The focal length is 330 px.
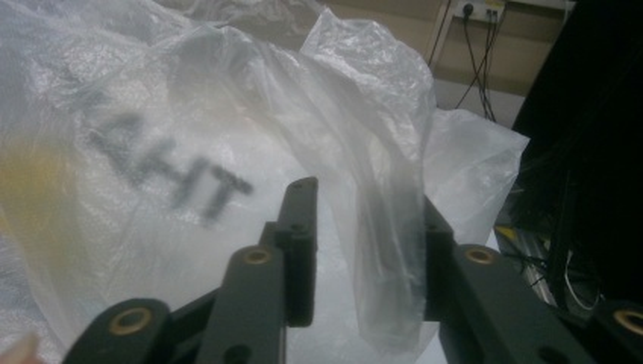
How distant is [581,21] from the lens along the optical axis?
0.933 m

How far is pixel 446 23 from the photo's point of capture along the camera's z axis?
53.61 inches

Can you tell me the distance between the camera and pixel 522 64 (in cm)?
136.3

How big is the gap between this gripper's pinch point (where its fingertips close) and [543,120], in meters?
1.275

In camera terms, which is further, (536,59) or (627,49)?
(536,59)

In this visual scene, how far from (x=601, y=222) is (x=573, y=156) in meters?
0.226

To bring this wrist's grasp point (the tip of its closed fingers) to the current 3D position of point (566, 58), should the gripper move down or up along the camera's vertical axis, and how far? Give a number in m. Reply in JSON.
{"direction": "up", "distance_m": 0.384}

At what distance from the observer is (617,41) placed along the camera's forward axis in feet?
2.989

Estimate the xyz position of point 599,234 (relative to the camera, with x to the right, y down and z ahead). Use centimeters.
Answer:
(89.9, 16.9, 105.5)

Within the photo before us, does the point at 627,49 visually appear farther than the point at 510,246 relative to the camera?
No

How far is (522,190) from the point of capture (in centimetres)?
125.3

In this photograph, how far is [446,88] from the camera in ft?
4.985

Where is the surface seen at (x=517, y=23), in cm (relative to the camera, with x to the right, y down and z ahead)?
(77.3, -62.3, 128.4)

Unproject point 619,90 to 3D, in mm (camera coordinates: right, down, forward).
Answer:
(825, -254, 906)

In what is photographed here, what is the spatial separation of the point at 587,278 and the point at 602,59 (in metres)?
0.684

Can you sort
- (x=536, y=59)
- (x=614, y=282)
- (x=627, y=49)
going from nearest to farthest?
(x=627, y=49) < (x=614, y=282) < (x=536, y=59)

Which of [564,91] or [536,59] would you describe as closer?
[564,91]

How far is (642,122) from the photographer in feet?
2.970

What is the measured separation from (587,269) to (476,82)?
0.830 m

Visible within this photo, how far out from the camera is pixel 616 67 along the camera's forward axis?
36.23 inches

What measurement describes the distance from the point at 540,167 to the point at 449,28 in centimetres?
67.5

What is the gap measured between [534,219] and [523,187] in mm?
127

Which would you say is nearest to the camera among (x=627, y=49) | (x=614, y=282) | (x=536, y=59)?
(x=627, y=49)

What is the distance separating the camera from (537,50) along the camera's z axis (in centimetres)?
132.3

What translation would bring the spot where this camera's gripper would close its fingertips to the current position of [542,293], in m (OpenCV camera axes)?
(0.699, 0.350, 0.935)

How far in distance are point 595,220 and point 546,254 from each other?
0.192m
